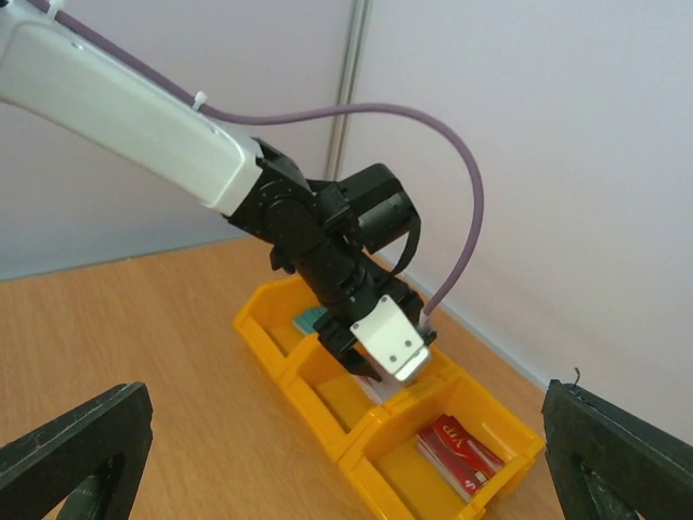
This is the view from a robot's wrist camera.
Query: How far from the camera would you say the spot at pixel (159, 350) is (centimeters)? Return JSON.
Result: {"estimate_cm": 55.4}
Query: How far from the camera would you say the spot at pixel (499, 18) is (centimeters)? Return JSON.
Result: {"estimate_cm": 58.8}
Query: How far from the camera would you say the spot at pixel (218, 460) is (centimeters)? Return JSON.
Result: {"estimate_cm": 44.3}
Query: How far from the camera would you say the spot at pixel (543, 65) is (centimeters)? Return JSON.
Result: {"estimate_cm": 55.4}
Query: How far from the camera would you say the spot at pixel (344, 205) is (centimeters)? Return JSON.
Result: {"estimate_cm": 37.6}
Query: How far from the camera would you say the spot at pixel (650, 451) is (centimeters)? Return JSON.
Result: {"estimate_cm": 6.3}
